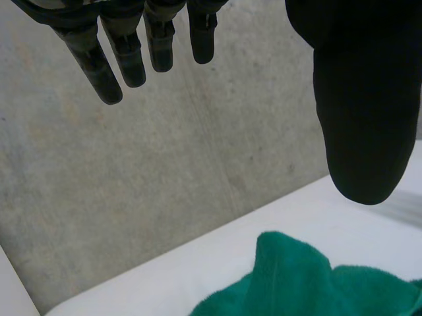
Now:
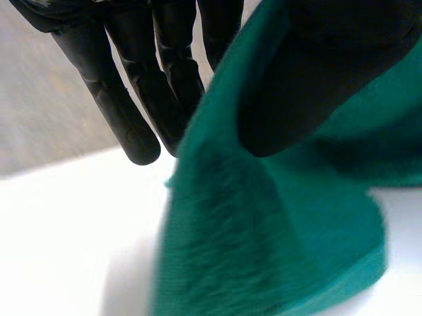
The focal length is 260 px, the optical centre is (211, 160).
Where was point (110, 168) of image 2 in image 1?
[161, 283]
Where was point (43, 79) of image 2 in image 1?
[102, 214]
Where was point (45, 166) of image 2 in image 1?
[106, 280]
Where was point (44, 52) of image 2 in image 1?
[103, 195]
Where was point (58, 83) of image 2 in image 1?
[113, 215]
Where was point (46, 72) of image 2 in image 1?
[104, 208]
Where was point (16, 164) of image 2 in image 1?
[83, 283]
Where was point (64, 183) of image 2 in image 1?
[129, 301]
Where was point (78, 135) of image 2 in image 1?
[129, 251]
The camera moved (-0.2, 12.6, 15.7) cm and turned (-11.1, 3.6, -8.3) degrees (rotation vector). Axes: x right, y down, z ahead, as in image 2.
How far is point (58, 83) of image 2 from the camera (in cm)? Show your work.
In image 1: (113, 215)
Lens distortion: small
With the camera's turn undone = (113, 215) rotated by (11.1, -3.6, 8.3) degrees = (92, 149)
Shift in y = 149 - 83 = 66 px
Pixels from centre = 149 - 160 = -11 px
Depth = (focal length · move down - pixels from centre · move ahead) / shift = (260 · 12.6 - (-11) · 15.7) / 66 = (3276 - (-172.7)) / 66 = 3448.7 / 66 = 52.3 cm
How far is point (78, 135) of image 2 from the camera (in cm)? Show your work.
In image 1: (129, 251)
Lens distortion: small
With the camera's turn undone = (129, 251) rotated by (11.1, -3.6, 8.3) degrees = (106, 186)
Shift in y = 186 - 135 = 51 px
Pixels from centre = 186 - 160 = 26 px
Depth = (focal length · move down - pixels from centre · move ahead) / shift = (260 · 12.6 - 26 · 15.7) / 51 = (3276 - 408.2) / 51 = 2867.8 / 51 = 56.2 cm
